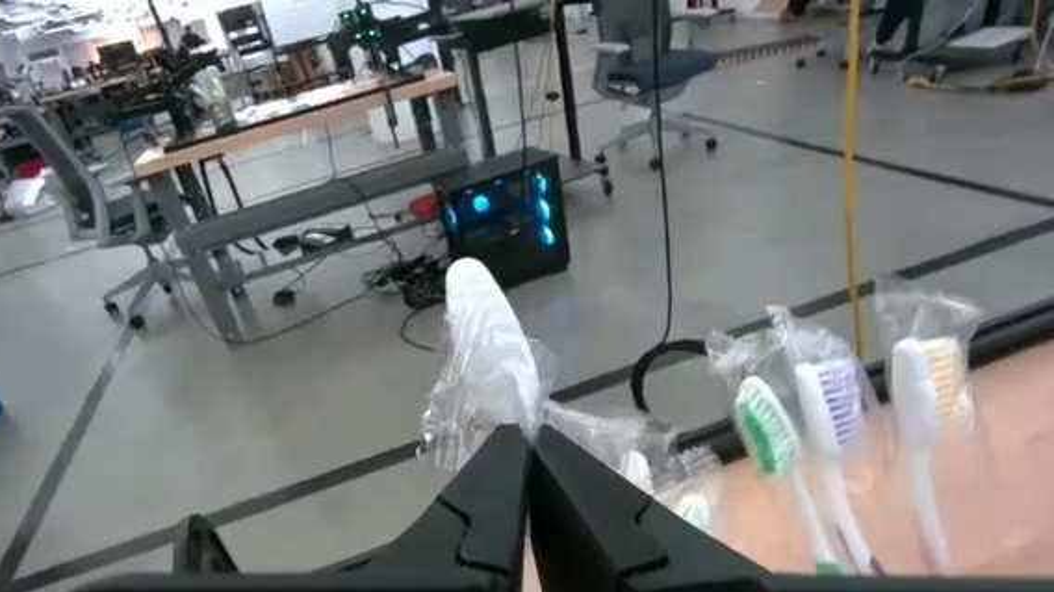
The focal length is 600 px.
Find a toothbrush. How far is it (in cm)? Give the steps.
Position in the image: (767, 429)
Edges: (741, 383), (831, 545)
Apparent span = √((831 - 741)² + (545 - 383)²) = 185 px
Real span ≈ 5.9 cm
Distance = focal length · real span / apparent span = 600 · 5.9 / 185 = 19.1 cm
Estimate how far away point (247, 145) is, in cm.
221.2
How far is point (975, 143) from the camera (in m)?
2.681
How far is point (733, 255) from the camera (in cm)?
232.1
